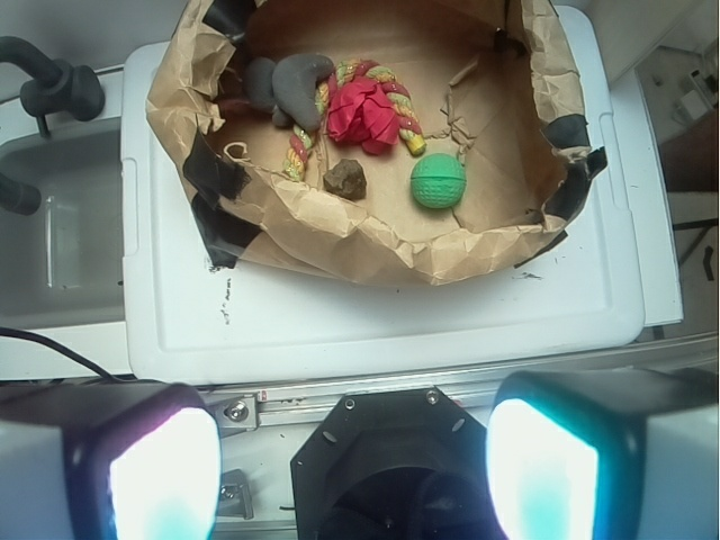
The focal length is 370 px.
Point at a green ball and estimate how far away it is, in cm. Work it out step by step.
Pixel: (438, 181)
Edges: (410, 180), (466, 180)
Size in pixels = 466 - 410 = 56 px
Real size ≈ 3.9 cm
Depth = focal length * real size / size in pixels = 370 * 3.9 / 56 = 25.8 cm
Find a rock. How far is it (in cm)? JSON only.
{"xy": [347, 178], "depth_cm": 26.5}
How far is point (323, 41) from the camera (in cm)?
28.2
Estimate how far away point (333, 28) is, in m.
0.28
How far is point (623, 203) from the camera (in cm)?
27.9
